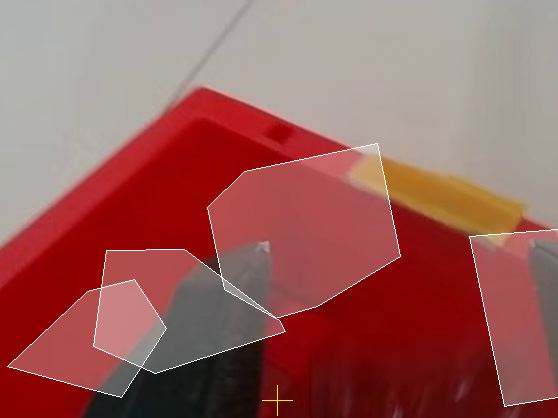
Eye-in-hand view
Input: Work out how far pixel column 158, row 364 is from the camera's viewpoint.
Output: About 2.6 in
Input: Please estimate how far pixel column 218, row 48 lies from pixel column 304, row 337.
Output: About 7.5 in
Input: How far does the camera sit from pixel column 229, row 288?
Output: About 3.1 in
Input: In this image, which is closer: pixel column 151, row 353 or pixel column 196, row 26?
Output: Pixel column 151, row 353
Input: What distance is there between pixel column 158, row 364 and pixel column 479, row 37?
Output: About 11.4 in
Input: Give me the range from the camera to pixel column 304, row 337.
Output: About 7.7 in
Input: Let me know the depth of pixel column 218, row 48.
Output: About 13.1 in
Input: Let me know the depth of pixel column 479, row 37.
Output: About 12.2 in
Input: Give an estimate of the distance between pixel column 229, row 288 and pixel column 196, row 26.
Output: About 11.8 in
